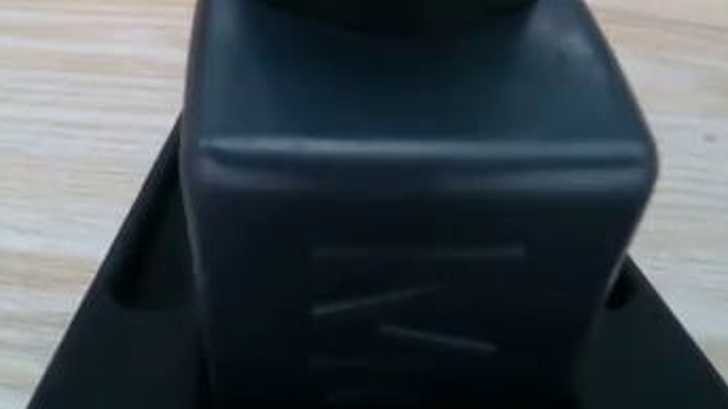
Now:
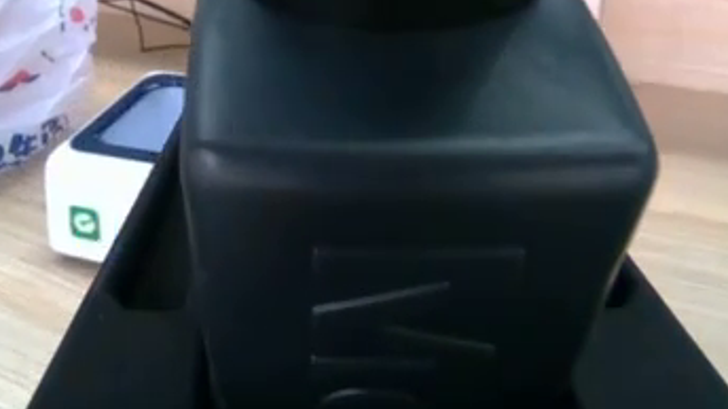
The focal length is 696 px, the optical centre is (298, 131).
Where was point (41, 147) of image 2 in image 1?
out of view
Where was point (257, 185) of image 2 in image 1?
on the gripper
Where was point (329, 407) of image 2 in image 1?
on the gripper
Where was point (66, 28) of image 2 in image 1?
out of view
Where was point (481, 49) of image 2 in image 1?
on the gripper
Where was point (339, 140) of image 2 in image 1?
on the gripper
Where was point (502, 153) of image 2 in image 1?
on the gripper
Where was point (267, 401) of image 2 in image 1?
on the gripper
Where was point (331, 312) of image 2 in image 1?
on the gripper
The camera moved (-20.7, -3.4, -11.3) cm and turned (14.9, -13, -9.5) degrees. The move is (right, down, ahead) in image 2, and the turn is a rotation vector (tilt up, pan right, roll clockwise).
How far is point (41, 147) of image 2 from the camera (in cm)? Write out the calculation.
Same point in image 1: out of view, so can't triangulate
Depth ≈ 44.7 cm
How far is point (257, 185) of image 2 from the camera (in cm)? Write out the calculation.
Same point in image 1: it moves with the camera, so can't triangulate
Depth ≈ 5.5 cm
